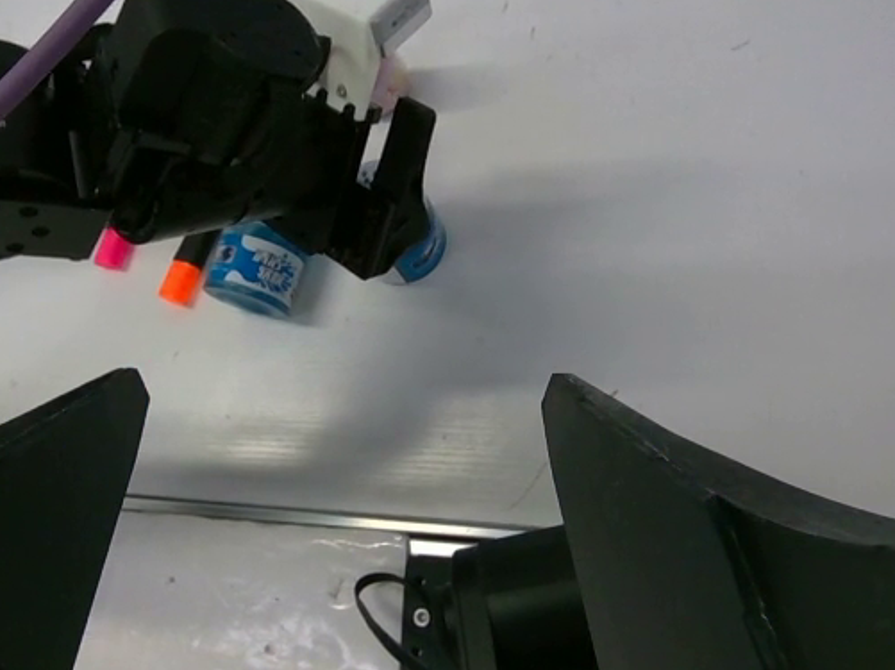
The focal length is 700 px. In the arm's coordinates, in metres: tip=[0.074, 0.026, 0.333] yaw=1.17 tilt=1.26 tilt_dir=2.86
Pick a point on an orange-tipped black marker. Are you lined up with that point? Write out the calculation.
Orange-tipped black marker: at (183, 279)
Going straight down, the gripper lands at: (542, 503)
Error right in the image ~ -0.266 m
Error up in the image ~ 0.177 m
Image right, in the arm's axes = (cos(yaw), sin(yaw)) = (cos(1.17), sin(1.17)) = (0.390, 0.921)
Image up, in the arm's axes = (-sin(yaw), cos(yaw)) = (-0.921, 0.390)
Move = error right * image right + error up * image up = -0.266 * (0.390, 0.921) + 0.177 * (-0.921, 0.390) = (-0.267, -0.176) m
New position = tip + move = (0.074, 0.026) + (-0.267, -0.176) = (-0.193, -0.150) m
Distance to move = sqrt((-0.267)**2 + (-0.176)**2) = 0.320 m
Lined up (within 0.02 m)? 0.320 >= 0.02, so no
